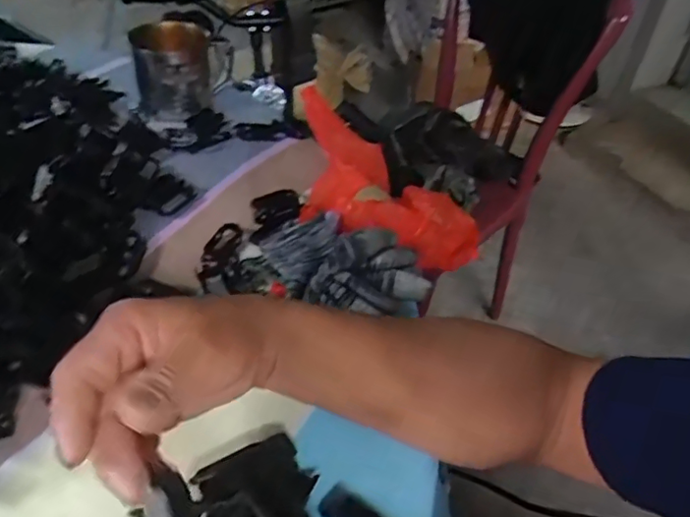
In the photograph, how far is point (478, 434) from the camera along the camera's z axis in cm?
37.3

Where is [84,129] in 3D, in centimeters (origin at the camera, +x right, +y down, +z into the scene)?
(-27.1, -13.4, 59.9)

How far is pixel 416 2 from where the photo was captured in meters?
2.69

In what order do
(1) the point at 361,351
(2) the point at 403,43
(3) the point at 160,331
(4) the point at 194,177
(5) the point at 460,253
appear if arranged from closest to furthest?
1. (3) the point at 160,331
2. (1) the point at 361,351
3. (5) the point at 460,253
4. (4) the point at 194,177
5. (2) the point at 403,43

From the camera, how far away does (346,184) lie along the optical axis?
0.60 meters

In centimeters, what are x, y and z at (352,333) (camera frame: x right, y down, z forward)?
(0.5, 4.7, 36.4)

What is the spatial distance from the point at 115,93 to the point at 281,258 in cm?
41.1

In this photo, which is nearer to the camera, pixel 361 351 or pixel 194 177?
pixel 361 351

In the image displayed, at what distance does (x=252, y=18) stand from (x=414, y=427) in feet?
3.67

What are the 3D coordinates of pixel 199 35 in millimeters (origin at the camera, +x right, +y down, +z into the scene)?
(-180, -275, 712)

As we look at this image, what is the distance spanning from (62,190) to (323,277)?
25.5 cm

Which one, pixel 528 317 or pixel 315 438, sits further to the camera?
pixel 528 317

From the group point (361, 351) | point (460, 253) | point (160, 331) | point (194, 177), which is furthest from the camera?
point (194, 177)

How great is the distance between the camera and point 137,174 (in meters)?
0.58

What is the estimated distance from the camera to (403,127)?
1248mm

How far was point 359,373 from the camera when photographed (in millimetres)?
359

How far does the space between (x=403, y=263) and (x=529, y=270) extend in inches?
54.50

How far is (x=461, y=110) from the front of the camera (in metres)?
2.40

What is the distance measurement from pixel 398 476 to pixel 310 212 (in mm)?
274

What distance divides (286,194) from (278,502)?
1.064 ft

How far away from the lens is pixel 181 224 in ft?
1.86

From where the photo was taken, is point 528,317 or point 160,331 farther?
point 528,317

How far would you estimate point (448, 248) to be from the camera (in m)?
0.54
